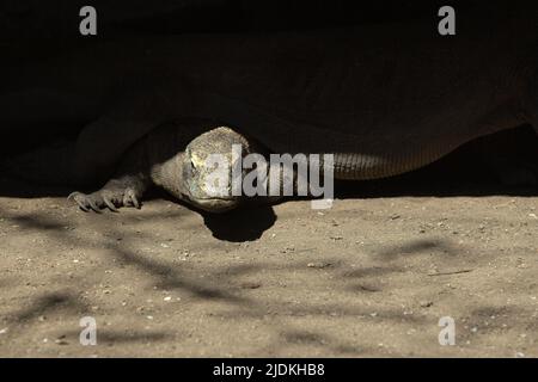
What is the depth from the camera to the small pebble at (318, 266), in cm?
472.3
